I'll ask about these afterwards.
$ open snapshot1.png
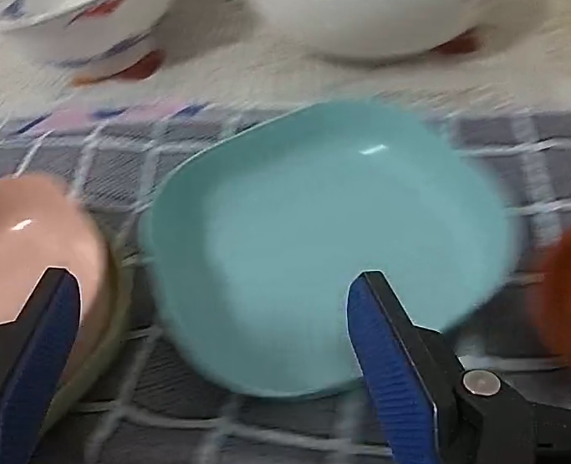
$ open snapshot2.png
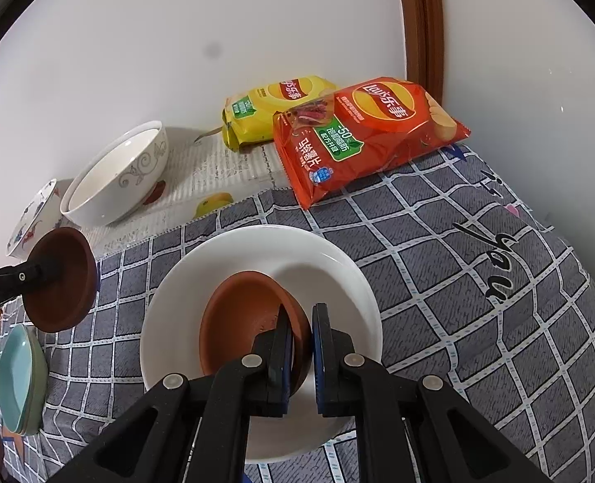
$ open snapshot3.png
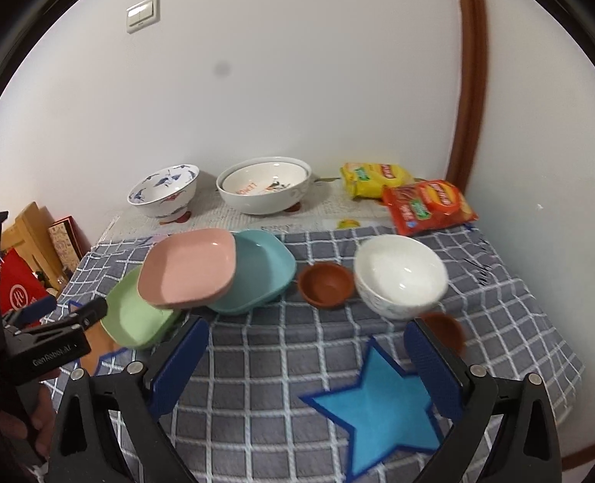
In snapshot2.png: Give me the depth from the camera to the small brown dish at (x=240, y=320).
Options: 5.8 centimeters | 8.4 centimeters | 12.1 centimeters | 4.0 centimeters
12.1 centimeters
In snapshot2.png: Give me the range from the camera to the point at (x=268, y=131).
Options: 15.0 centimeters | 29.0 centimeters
29.0 centimeters
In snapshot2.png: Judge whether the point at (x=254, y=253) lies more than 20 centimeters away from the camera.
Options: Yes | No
No
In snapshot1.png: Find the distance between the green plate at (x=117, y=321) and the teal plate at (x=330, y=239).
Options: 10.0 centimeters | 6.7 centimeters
10.0 centimeters
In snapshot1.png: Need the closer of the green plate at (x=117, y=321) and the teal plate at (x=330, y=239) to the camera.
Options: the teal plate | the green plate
the green plate
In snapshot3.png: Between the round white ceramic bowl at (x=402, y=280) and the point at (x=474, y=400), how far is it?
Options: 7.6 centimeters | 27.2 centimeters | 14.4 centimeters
27.2 centimeters
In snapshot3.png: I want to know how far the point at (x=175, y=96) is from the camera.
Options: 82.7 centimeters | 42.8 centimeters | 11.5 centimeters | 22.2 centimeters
42.8 centimeters
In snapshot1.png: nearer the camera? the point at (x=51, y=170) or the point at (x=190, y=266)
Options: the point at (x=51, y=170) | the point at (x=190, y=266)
the point at (x=190, y=266)
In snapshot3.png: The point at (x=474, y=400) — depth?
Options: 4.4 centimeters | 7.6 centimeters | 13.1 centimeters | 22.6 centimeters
4.4 centimeters
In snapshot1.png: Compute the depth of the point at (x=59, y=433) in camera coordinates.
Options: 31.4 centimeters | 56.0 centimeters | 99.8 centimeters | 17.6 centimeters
17.6 centimeters
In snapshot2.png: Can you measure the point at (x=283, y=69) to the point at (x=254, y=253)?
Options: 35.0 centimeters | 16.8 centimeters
35.0 centimeters
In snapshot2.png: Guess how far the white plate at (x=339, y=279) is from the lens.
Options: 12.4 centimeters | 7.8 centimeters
12.4 centimeters
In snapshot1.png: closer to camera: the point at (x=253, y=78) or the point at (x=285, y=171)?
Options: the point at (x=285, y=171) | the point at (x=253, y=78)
the point at (x=285, y=171)
